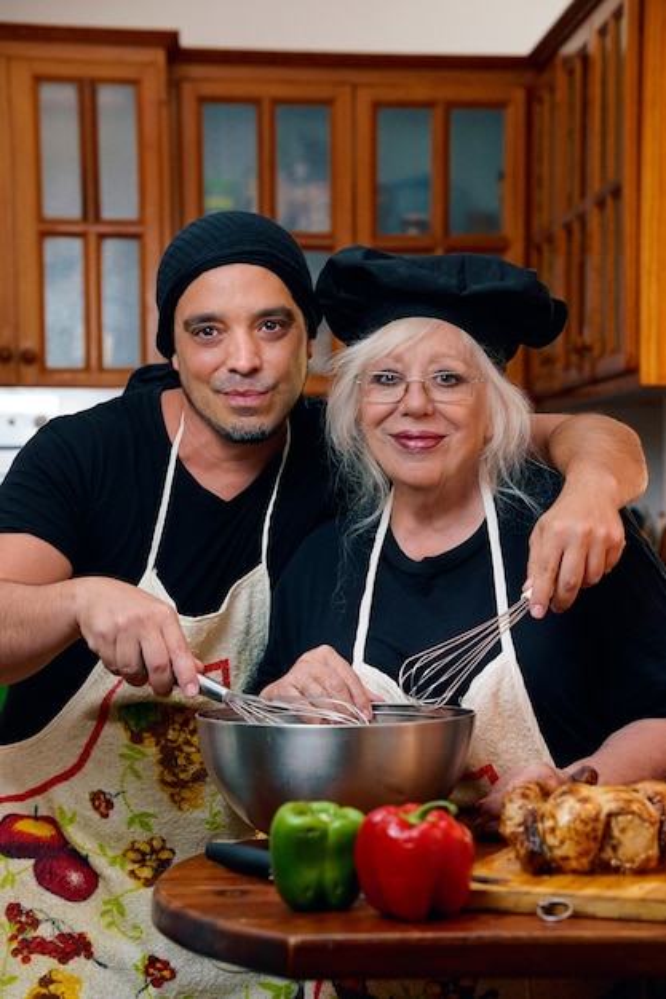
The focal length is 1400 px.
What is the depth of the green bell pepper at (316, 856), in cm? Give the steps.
Edge pixels: (316, 800), (316, 912)
Real size ≈ 8.7 cm
Size in pixels = 912 − 800 = 112 px
Depth = focal length × real size ÷ size in pixels = 1400 × 8.7 ÷ 112 = 108.7 cm
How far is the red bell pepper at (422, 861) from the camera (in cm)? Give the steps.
Edge pixels: (354, 858), (474, 858)
Real size ≈ 9.2 cm
Size in pixels = 474 − 354 = 120 px
Depth = focal length × real size ÷ size in pixels = 1400 × 9.2 ÷ 120 = 107.3 cm
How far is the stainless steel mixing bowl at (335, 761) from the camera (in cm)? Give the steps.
Edge pixels: (204, 765), (466, 759)
Real size ≈ 23.0 cm
Size in pixels = √((466 − 204)² + (765 − 759)²) = 262 px
Depth = focal length × real size ÷ size in pixels = 1400 × 23.0 ÷ 262 = 122.9 cm
